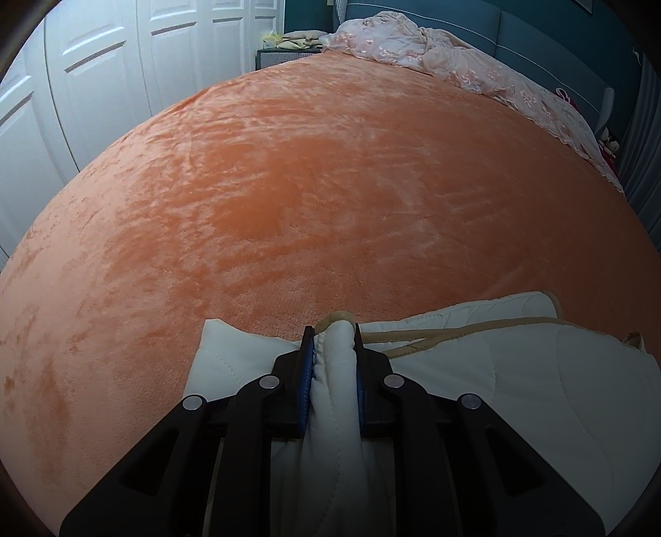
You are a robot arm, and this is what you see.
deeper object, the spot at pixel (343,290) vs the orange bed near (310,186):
The orange bed near (310,186)
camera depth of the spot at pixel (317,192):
18.7cm
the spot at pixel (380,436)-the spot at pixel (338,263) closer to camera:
The spot at pixel (380,436)
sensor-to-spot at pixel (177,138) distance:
23.1cm
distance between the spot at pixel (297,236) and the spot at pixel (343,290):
4.7cm
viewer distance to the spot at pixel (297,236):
15.8cm
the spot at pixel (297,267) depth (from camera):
14.5cm
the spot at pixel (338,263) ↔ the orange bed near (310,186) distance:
7.6cm
